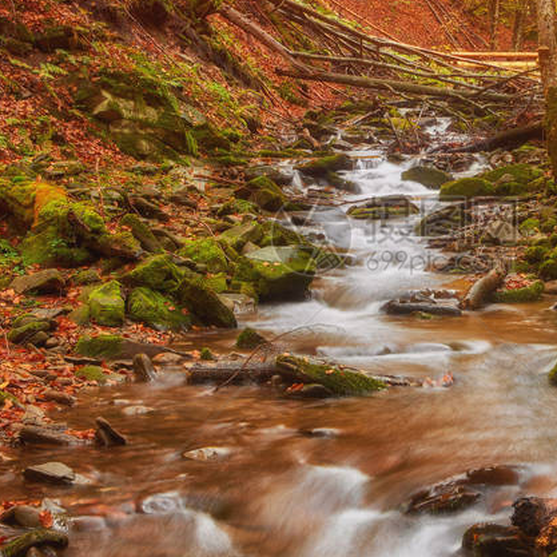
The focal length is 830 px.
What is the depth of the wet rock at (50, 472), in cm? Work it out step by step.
Opposite edges: (23, 471), (76, 475)
Real span: about 35.7 cm
Span in pixels = sqrt((76 - 23)^2 + (475 - 471)^2) = 53 px
Distance = focal length * real span / span in pixels = 830 * 35.7 / 53 = 559.1 cm
